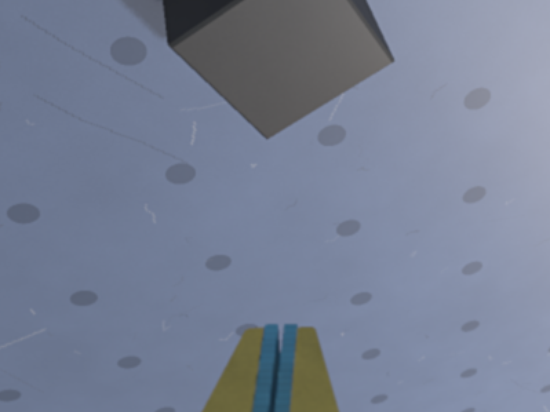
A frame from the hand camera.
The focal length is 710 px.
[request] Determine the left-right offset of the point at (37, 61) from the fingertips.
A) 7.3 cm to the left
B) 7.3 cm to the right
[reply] A
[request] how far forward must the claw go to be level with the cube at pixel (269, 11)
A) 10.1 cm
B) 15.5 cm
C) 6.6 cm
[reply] C
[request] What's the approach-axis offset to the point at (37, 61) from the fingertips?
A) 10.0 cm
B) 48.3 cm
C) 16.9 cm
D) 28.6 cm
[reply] A
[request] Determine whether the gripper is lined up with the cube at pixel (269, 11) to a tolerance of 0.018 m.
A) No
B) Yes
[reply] A
